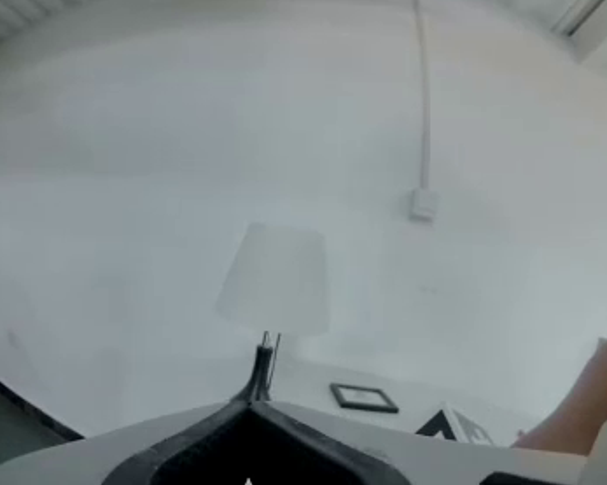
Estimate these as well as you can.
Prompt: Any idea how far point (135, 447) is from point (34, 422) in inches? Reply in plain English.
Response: About 65.5 inches, straight-line.

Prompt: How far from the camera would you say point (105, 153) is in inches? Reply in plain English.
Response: Its depth is about 36.4 inches.

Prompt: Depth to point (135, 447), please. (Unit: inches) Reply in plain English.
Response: Roughly 2.1 inches from the viewpoint.

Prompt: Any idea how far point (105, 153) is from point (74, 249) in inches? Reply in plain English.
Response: About 17.6 inches.

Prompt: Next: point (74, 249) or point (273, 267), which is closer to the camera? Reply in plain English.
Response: Point (273, 267) is in front.

